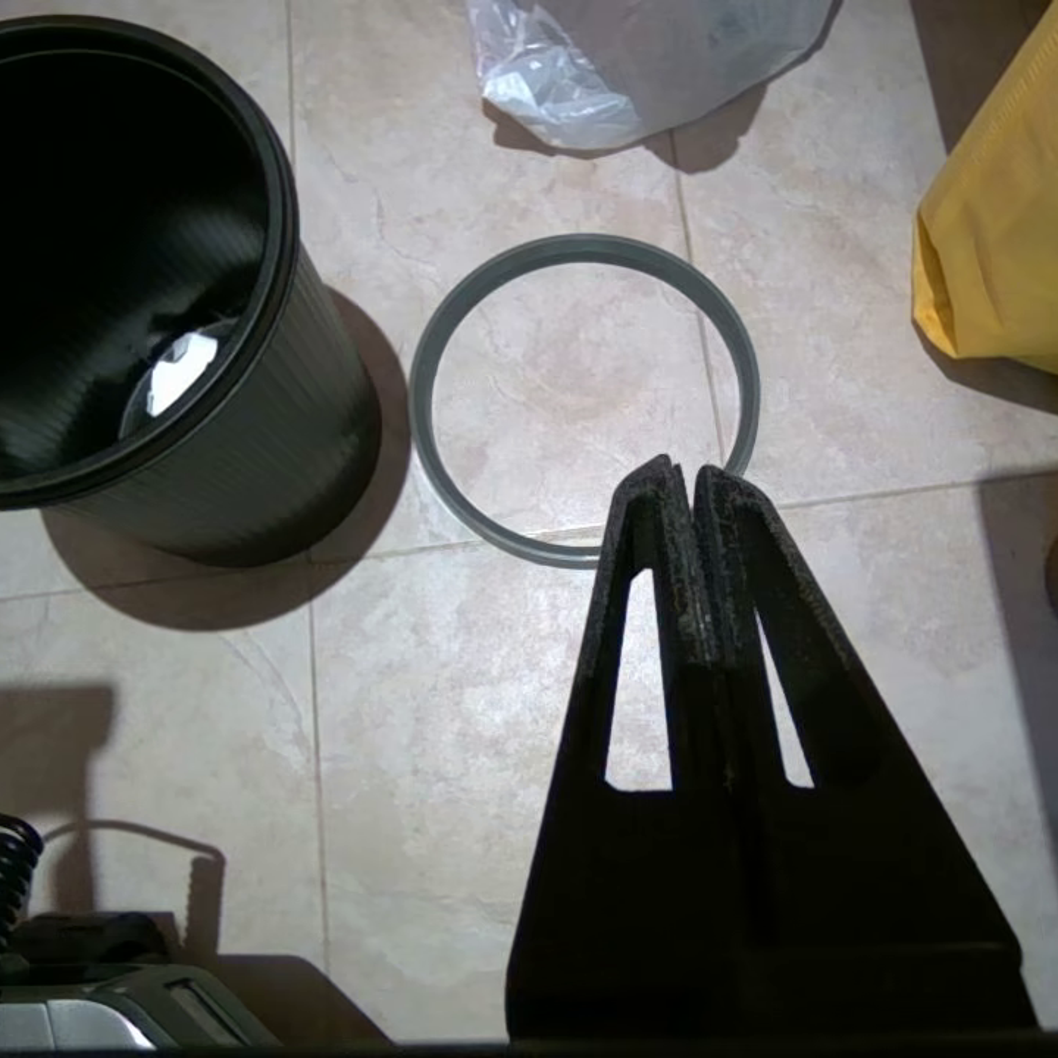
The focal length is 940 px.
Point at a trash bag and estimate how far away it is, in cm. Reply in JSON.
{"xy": [600, 71], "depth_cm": 70.5}
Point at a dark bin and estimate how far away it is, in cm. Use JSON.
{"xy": [33, 215], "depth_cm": 55.4}
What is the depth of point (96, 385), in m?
0.661
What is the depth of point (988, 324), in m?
0.624
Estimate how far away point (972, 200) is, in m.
0.606
